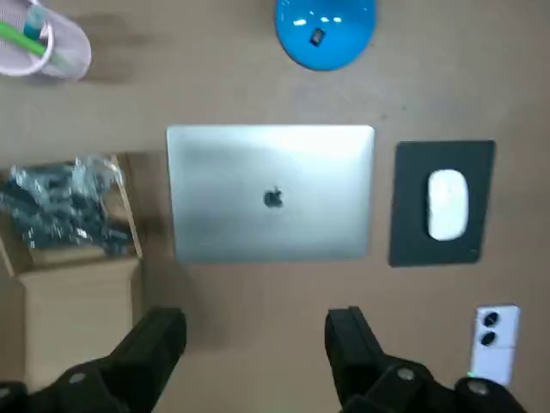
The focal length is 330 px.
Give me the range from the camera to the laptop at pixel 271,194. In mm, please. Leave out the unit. 512
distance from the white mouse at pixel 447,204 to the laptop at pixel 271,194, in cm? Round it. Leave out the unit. 27
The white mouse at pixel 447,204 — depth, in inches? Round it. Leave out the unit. 20
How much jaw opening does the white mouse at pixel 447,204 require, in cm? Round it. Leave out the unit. 6
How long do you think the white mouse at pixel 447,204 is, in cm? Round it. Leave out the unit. 11
